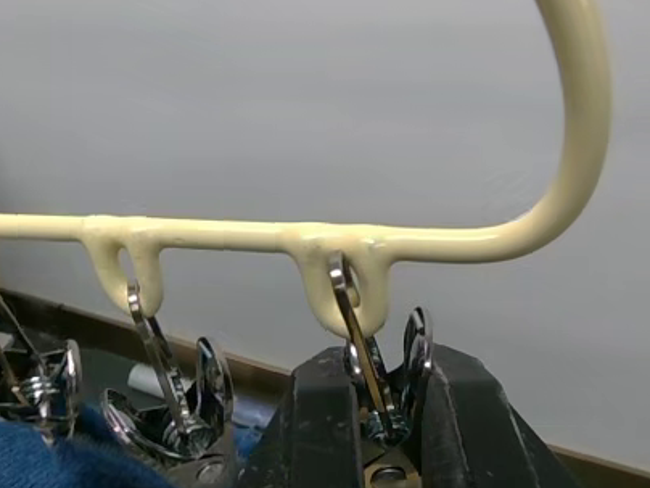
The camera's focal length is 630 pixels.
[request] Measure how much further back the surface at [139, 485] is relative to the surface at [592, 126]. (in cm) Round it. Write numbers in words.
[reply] five centimetres
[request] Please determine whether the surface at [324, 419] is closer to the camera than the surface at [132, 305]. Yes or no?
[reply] yes
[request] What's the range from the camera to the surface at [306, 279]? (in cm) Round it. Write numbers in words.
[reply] ten centimetres
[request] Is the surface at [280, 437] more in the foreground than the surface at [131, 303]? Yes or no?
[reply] yes
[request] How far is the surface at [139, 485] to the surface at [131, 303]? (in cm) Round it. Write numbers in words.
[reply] four centimetres
